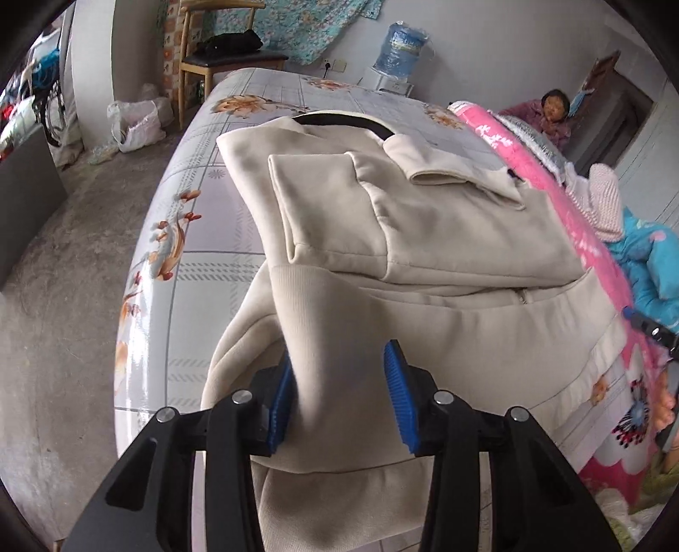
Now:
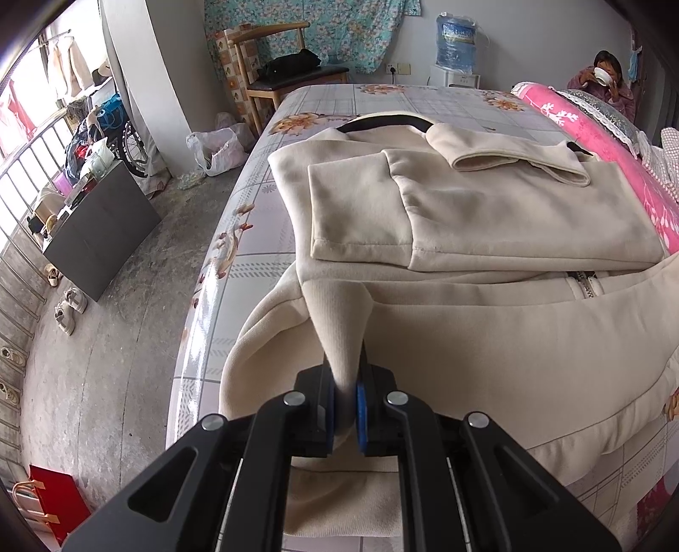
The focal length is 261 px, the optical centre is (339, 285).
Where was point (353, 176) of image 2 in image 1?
[321, 176]
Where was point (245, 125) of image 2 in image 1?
[167, 100]
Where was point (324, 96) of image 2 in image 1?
[270, 81]
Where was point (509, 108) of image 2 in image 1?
[448, 124]
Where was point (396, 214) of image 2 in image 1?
[369, 223]
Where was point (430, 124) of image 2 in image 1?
[390, 133]
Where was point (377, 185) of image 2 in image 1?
[346, 189]
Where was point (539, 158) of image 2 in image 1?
[484, 181]
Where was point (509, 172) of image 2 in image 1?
[456, 190]
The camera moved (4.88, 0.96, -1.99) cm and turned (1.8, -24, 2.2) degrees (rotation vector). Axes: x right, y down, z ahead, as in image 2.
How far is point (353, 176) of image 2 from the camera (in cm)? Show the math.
In image 1: (321, 176)
Lens distortion: too large to triangulate
Estimated depth ≈ 19.8 cm
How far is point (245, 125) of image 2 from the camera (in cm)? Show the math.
In image 1: (167, 100)
Lens distortion: too large to triangulate
Estimated depth ≈ 126.0 cm
